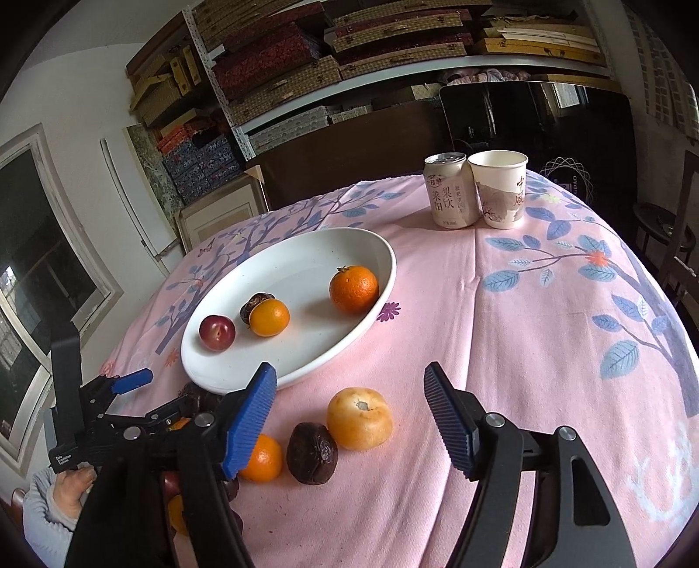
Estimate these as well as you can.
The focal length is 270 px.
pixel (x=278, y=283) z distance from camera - 350 millimeters.
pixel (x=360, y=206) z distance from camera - 468 millimeters.
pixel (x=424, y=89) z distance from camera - 869 millimeters.
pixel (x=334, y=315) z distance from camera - 262 millimeters.
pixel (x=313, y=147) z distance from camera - 1045 millimeters.
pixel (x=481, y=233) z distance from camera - 292 millimeters.
